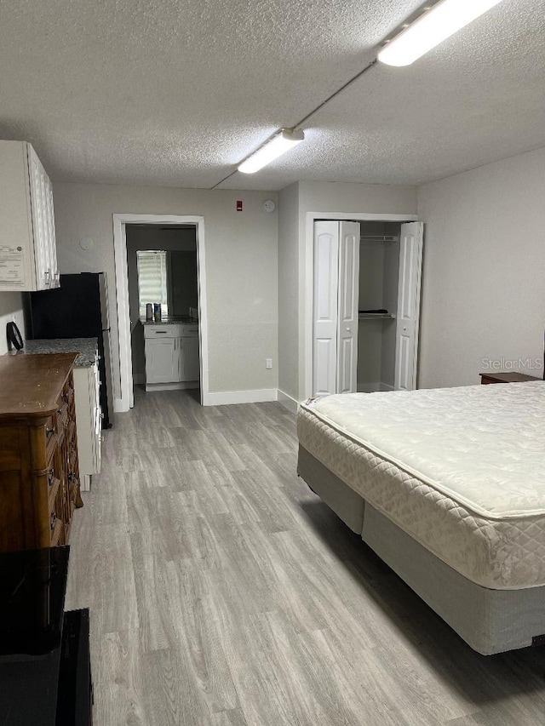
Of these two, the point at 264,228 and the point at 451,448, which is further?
the point at 264,228

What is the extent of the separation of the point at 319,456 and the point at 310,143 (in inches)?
87.8

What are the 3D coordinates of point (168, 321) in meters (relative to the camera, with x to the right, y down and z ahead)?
(-1.35, -0.54, 7.02)

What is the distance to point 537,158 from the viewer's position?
414 centimetres

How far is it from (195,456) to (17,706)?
366 centimetres

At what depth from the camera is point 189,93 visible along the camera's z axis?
8.99 ft

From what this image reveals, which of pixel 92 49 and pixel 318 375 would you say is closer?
pixel 92 49

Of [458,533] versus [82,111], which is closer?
[458,533]

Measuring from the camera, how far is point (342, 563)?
9.06 feet

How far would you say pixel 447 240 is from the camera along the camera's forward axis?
17.5 ft

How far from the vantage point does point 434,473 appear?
2.11 meters

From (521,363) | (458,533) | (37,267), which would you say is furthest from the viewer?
(521,363)

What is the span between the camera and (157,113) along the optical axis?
10.0 ft

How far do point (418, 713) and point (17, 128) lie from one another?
144 inches

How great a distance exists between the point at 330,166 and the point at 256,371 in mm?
2500

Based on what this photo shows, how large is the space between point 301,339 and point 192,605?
11.5 feet

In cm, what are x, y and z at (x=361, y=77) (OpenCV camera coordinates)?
(42, -135, 256)

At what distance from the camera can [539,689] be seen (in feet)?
6.19

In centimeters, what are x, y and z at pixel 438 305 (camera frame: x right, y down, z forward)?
(170, -58, 552)

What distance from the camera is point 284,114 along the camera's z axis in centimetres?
314

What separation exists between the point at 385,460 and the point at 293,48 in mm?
1781

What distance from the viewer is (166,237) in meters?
7.12

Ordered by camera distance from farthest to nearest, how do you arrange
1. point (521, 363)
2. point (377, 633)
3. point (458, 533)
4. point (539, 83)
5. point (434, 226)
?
point (434, 226), point (521, 363), point (539, 83), point (377, 633), point (458, 533)
